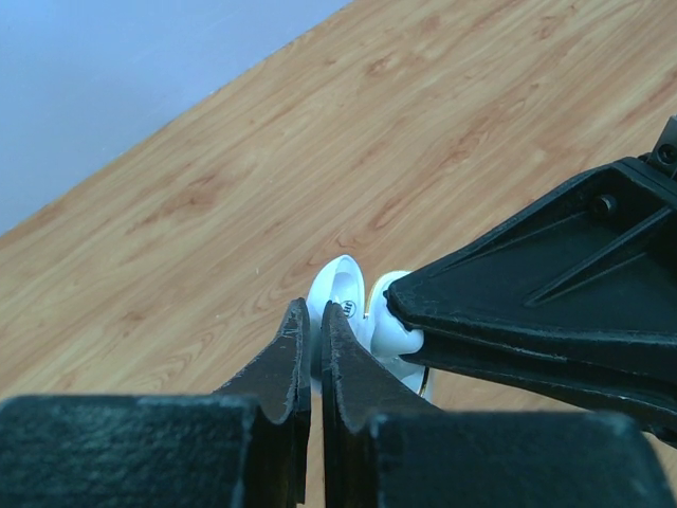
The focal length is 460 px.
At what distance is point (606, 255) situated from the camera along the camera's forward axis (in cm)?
12.8

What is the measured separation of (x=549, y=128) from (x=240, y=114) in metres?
0.398

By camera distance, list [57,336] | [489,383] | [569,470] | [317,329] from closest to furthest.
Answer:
[569,470], [317,329], [489,383], [57,336]

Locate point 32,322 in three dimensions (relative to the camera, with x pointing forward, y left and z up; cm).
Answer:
(50.6, 35.0, -7.8)

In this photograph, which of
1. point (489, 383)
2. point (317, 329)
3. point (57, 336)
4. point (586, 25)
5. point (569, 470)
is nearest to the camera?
point (569, 470)

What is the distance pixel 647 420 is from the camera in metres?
0.129

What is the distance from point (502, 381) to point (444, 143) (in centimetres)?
46.1

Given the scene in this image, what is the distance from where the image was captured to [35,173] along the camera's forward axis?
0.566 m

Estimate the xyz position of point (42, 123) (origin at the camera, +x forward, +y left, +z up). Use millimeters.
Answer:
(537, 357, 158)

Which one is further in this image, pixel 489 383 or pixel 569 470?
pixel 489 383

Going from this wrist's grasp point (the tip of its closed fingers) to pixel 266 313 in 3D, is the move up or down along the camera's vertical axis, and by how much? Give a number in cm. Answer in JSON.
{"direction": "down", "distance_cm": 4.3}

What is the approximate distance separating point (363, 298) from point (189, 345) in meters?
0.364

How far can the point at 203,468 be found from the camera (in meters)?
0.030

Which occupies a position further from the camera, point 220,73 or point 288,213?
point 220,73

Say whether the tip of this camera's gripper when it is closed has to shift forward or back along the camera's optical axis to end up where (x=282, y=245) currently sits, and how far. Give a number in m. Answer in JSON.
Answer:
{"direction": "forward", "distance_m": 0.365}

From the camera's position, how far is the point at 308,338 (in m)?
0.113

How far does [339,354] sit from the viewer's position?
9.9cm

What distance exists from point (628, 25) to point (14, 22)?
74.1 cm

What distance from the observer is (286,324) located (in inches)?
4.74

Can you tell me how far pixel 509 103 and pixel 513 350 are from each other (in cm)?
52.8

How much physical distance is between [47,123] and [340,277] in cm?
55.3

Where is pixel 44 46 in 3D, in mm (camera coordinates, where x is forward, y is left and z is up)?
(491, 324, 230)

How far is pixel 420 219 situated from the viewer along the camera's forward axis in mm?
506

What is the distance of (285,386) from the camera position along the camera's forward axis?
81 mm

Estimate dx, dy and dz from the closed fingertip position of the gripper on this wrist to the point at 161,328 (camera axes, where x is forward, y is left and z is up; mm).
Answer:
(331, 182, -61)

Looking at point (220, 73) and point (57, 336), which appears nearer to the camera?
point (57, 336)

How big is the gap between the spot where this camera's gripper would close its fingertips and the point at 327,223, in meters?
0.375
